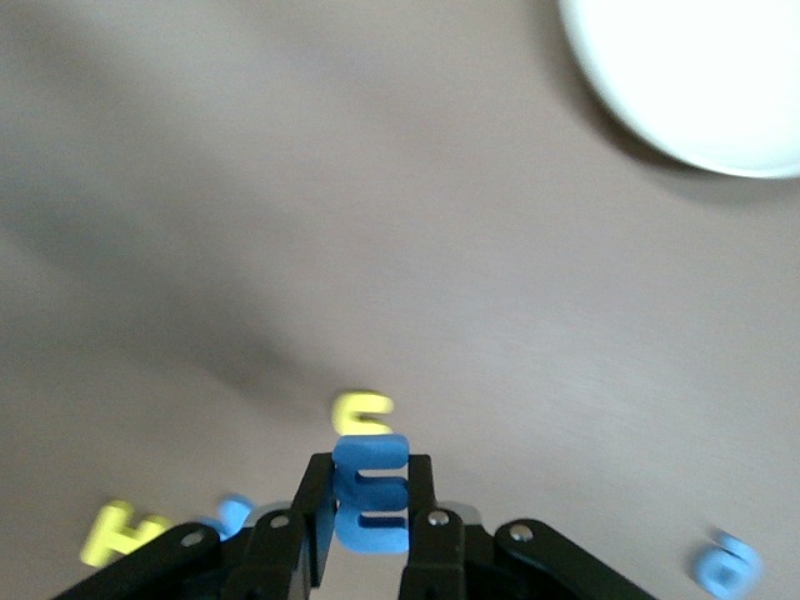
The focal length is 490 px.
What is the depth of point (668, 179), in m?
0.262
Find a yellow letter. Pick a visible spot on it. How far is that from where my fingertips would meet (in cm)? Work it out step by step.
Where the fingertips would meet: at (370, 478), depth ≈ 16.4 cm
Yellow letter: at (351, 405), depth ≈ 24.5 cm
Ahead = object depth - fingertip depth = 24.5 - 16.4 = 8.1 cm
Right of the fingertips ≈ -1.5 cm
Down from the fingertips ≈ -0.7 cm
Distance = sqrt(ahead^2 + right^2 + down^2) = sqrt(8.1^2 + (-1.5)^2 + (-0.7)^2) = 8.3 cm
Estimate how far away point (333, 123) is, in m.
0.247
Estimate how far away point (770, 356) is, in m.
0.270
